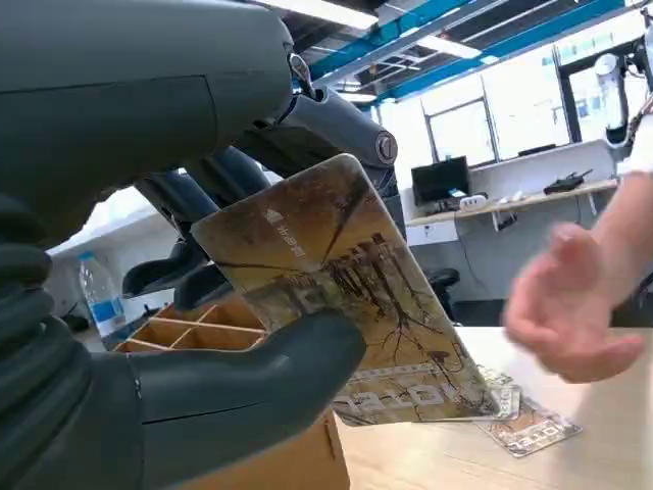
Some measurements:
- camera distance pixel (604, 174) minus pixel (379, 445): 2010 mm.
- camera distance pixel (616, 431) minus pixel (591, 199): -1983 mm.
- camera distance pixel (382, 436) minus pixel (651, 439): 94 mm.
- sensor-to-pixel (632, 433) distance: 263 mm.
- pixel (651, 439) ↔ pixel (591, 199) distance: 2361 mm.
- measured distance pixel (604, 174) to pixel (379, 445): 2565 mm.
